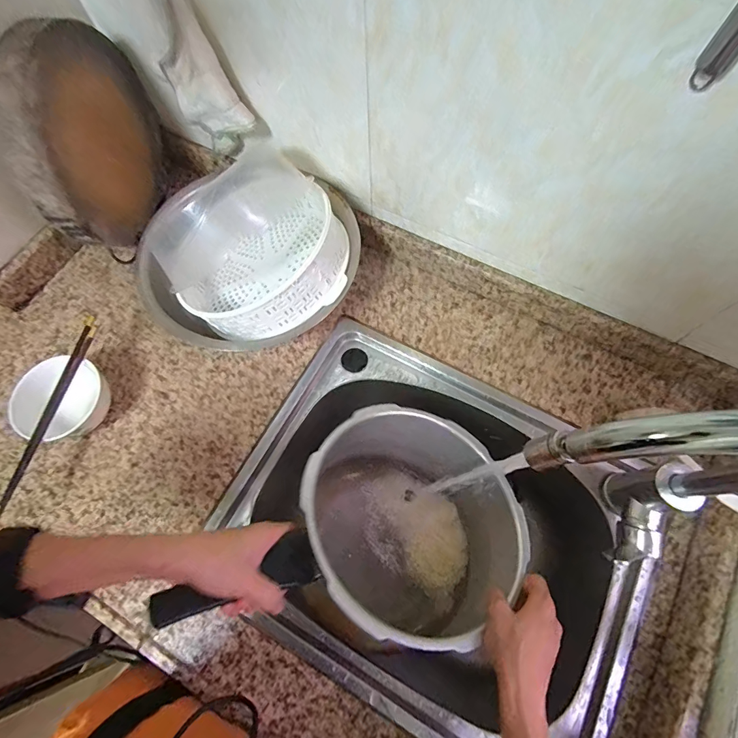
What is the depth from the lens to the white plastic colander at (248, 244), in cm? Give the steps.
Edge pixels: (312, 177), (175, 335)
Real size across the view ≈ 28.2 cm
Apparent size = sqrt((312 - 175)^2 + (335 - 177)^2) = 209 px
Focal length ≈ 400 px
Distance = focal length * real size / apparent size = 400 * 28.2 / 209 = 54.0 cm
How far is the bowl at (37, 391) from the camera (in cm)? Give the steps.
Edge pixels: (7, 403), (111, 402)
Real size across the view ≈ 13.0 cm
Apparent size = sqrt((111 - 7)^2 + (403 - 402)^2) = 104 px
Distance = focal length * real size / apparent size = 400 * 13.0 / 104 = 50.0 cm
